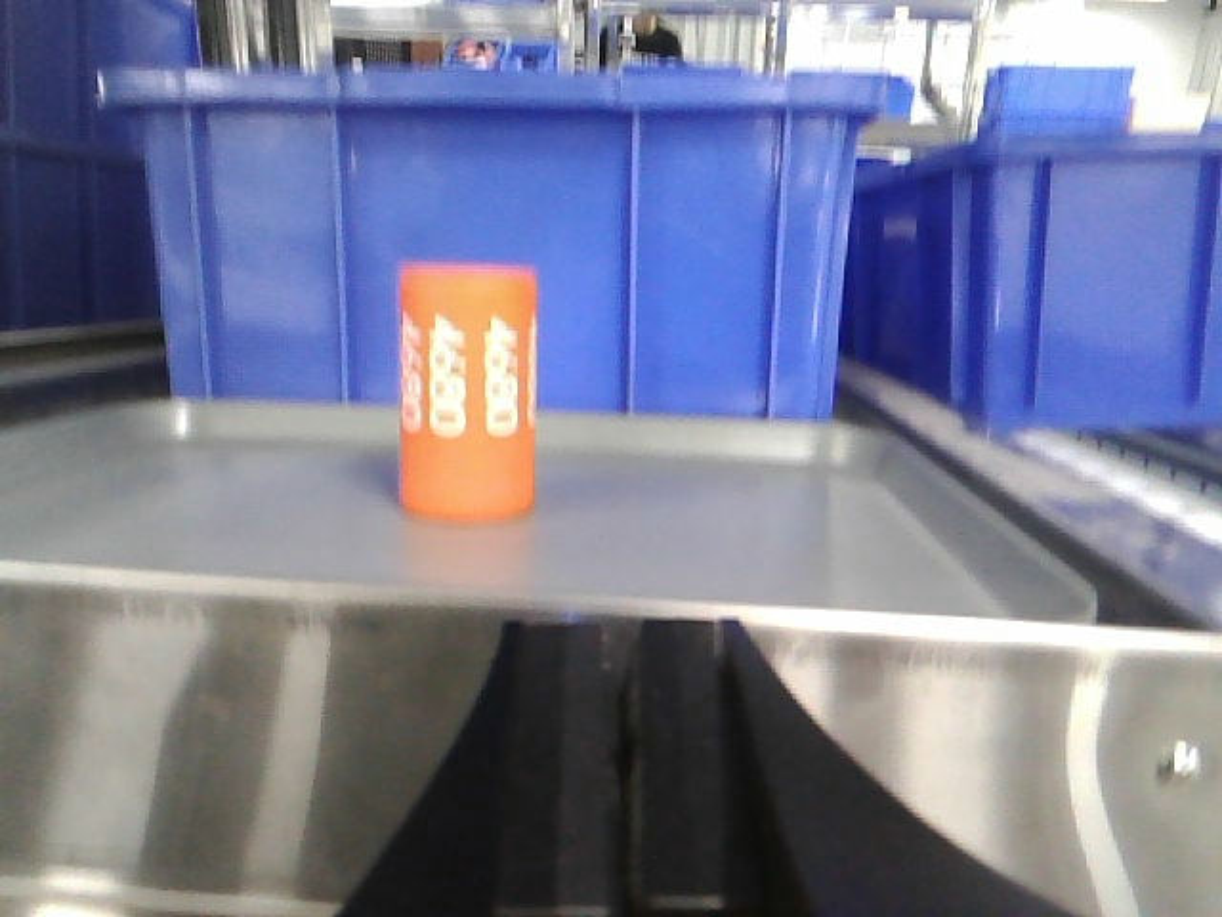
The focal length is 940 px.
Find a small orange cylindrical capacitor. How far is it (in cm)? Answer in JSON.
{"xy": [468, 392], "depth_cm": 30.1}
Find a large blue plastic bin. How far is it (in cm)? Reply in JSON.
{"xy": [497, 232], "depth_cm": 44.0}
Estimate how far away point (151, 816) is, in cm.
21.4
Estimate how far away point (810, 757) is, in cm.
8.4
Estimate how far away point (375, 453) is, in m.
0.414
